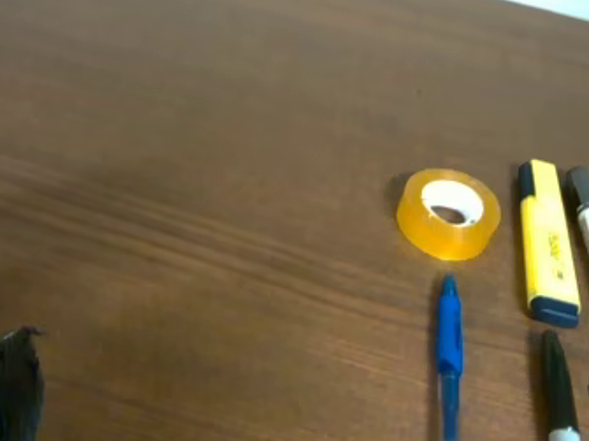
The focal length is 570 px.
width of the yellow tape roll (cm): 5
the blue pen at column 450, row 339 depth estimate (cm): 26
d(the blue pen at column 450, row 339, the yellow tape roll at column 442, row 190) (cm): 9
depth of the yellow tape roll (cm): 33
